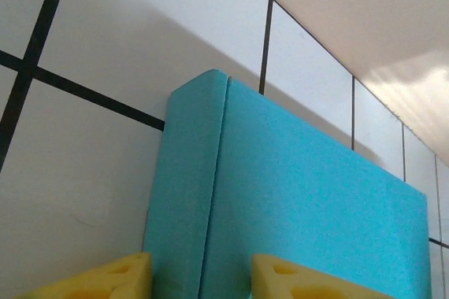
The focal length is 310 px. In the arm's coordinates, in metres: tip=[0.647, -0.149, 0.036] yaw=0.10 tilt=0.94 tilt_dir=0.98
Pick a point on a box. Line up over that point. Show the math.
Box: at (299, 201)
Spot straight below the gripper: (200, 268)
Gap right in the image: about 0.040 m
Gap up in the image: about 0.021 m
Image right, in the arm's axes = (cos(yaw), sin(yaw)) = (cos(0.10), sin(0.10)) = (0.995, 0.100)
Image up, in the arm's axes = (-sin(yaw), cos(yaw)) = (-0.100, 0.995)
Move = gap right * image right + gap up * image up = 0.040 * (0.995, 0.100) + 0.021 * (-0.100, 0.995) = (0.038, 0.025) m
Goal = tip + move = (0.647, -0.149) + (0.038, 0.025) = (0.685, -0.124) m
Distance to move = sqrt(0.038^2 + 0.025^2) = 0.045 m
Already lined up (within 0.02 m)? 0.045 >= 0.02, so no
